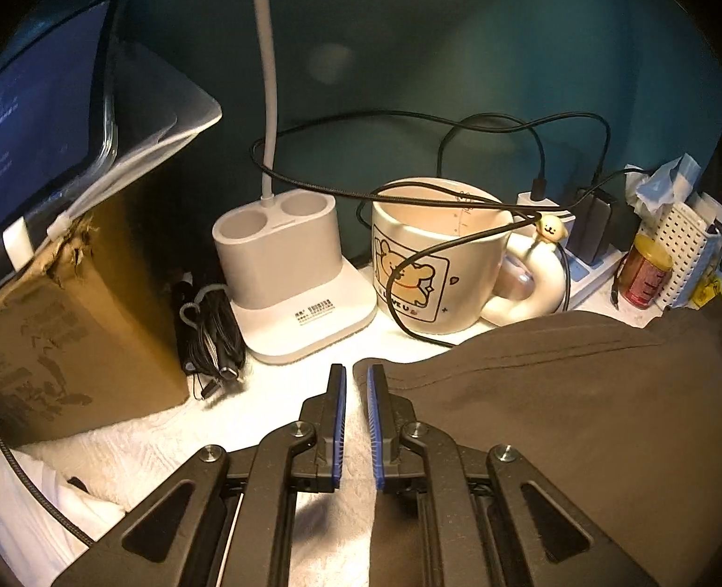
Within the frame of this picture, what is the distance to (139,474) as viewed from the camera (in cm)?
11.0

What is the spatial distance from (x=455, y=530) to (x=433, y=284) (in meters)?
0.141

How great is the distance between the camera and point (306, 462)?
0.068 metres

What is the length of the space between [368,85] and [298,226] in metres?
0.110

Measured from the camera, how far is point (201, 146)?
0.503ft

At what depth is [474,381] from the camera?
141 millimetres

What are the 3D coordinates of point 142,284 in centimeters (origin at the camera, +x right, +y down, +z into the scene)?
(-13.4, -0.6, 14.0)

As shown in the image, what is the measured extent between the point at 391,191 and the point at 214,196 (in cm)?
12.8

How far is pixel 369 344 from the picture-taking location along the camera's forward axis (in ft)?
0.637

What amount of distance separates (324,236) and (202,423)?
14.9 centimetres

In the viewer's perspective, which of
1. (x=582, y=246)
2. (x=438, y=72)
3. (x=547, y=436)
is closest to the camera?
(x=547, y=436)

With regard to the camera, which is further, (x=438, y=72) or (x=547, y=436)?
(x=438, y=72)

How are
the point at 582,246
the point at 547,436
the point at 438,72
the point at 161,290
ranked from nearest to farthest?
1. the point at 547,436
2. the point at 438,72
3. the point at 161,290
4. the point at 582,246

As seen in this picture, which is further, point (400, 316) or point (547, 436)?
point (400, 316)

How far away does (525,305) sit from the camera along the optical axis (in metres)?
0.174

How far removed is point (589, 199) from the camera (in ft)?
0.611

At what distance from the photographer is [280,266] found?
0.189 m

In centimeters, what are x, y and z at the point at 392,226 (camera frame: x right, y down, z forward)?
(1.8, -3.9, 16.3)

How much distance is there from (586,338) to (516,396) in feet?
0.227

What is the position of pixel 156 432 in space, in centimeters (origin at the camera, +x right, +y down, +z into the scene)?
(-12.9, 8.7, 13.3)

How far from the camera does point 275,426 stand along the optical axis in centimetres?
14.9

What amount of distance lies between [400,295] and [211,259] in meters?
0.153

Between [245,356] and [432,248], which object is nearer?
[432,248]
